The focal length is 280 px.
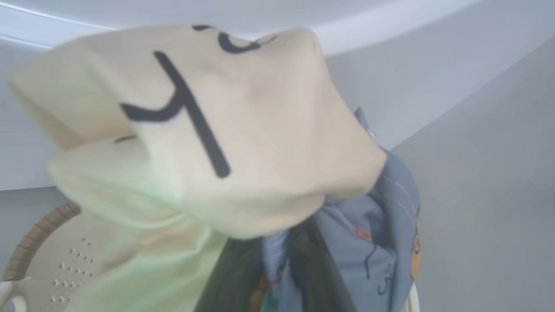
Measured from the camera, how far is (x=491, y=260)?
0.448m

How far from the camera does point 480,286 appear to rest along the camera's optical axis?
424 mm

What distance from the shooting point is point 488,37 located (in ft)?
0.620

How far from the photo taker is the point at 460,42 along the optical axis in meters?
0.196

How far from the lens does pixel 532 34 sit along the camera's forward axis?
0.616ft

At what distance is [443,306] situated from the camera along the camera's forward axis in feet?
1.302

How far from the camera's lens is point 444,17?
18.2 centimetres

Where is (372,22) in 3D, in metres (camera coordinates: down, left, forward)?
(-0.089, -0.064, 0.185)

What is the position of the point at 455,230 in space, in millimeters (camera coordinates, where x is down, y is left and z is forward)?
(125, -296, 458)

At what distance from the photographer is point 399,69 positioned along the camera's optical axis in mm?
218

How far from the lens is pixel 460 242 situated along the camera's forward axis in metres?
0.451

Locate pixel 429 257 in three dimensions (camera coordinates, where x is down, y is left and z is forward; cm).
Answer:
(15.7, -23.4, 42.6)
